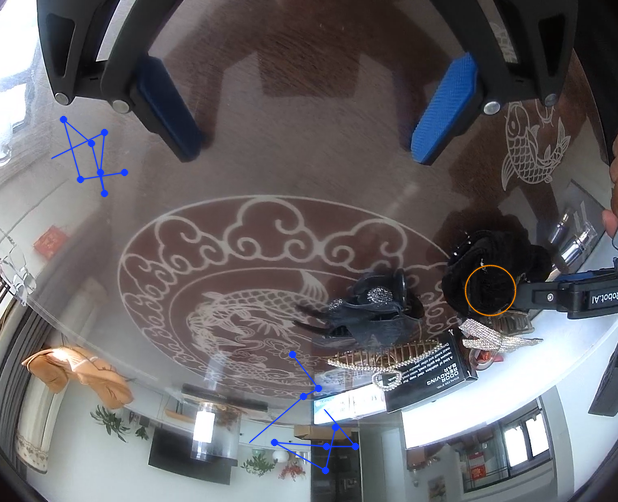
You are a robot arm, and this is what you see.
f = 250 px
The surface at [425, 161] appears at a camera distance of 10 centimetres.
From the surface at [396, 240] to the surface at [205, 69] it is 14 centimetres.
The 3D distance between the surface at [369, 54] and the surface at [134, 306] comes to 27 centimetres.
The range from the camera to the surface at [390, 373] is 22 centimetres.
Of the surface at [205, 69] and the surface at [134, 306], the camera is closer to the surface at [205, 69].
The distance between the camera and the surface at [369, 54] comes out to 8 centimetres.
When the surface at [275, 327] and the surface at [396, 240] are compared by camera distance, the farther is the surface at [275, 327].
